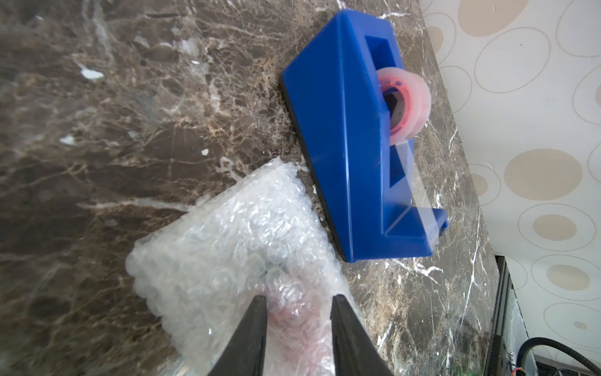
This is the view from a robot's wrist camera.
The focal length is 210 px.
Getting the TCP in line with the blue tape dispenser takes 1.5 in to the right and 1.9 in up.
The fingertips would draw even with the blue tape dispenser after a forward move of 2.7 in.
